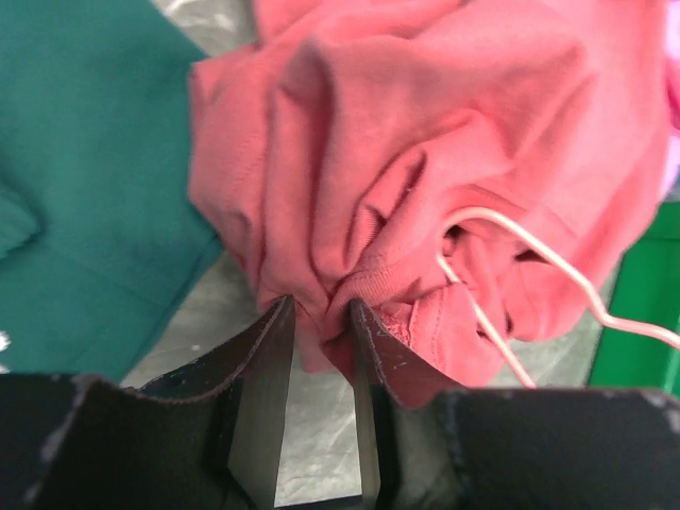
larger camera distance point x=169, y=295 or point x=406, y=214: point x=169, y=295
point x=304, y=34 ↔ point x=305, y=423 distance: 0.180 m
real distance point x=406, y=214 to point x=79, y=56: 0.118 m
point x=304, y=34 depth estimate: 0.138 m
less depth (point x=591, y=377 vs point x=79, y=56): point x=79, y=56
